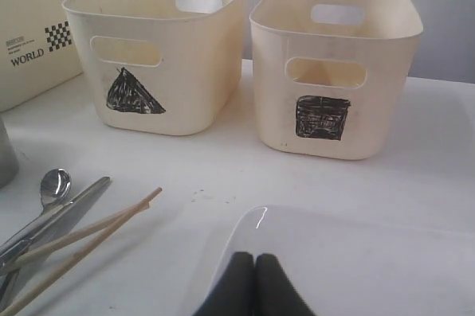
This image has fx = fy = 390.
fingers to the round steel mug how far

About 41.4 centimeters

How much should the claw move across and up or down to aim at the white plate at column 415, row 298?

Right 13.0 centimeters and down 12.9 centimeters

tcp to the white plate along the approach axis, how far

About 15.6 centimeters

